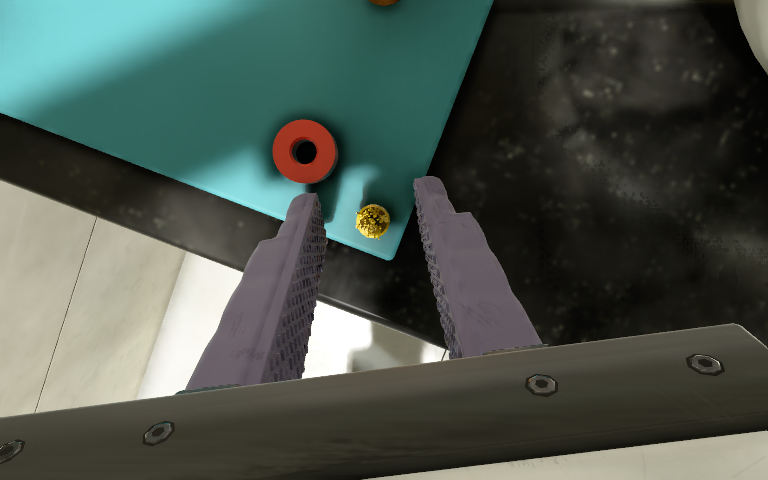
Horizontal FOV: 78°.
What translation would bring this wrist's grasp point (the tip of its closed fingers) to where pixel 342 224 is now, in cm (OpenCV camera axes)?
(-1.3, 0.5, 1.8)

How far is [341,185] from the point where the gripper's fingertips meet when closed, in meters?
0.03

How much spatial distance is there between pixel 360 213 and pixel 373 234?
1.3 centimetres

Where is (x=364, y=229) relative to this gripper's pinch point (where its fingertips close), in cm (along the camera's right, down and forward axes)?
(-0.2, 0.8, -0.4)

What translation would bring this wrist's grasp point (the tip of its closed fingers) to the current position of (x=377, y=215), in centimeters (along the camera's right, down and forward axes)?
(0.3, 0.2, 0.6)

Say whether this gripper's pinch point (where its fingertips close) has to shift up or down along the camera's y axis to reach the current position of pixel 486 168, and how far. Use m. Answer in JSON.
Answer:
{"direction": "up", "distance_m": 0.022}

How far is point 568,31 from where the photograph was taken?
222 millimetres

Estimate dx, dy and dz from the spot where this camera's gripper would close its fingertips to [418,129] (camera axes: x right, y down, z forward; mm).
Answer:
(22, -39, 13)

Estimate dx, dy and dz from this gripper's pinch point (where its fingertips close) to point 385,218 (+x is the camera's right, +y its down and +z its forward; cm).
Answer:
(0.7, 0.4, -0.6)

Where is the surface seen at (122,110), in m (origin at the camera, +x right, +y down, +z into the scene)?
(-0.123, -0.061, 0.223)

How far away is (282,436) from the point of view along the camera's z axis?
0.07m

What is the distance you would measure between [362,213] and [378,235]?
1.3cm

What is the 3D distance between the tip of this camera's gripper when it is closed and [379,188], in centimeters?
2.0

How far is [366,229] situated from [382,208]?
1.2 centimetres

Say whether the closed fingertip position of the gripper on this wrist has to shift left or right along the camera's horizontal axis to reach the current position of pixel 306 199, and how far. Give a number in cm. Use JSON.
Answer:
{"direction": "left", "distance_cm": 2.5}

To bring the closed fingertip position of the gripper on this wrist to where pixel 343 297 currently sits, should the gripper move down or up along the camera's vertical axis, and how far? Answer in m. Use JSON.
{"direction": "down", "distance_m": 0.041}

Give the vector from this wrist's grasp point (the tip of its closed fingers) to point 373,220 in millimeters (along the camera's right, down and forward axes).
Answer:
(2, 4, 0)

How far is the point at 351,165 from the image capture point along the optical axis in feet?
0.73

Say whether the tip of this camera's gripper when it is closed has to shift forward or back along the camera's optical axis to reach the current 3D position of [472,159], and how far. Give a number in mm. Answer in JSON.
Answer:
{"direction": "forward", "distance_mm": 21}

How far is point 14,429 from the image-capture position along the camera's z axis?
0.08 meters
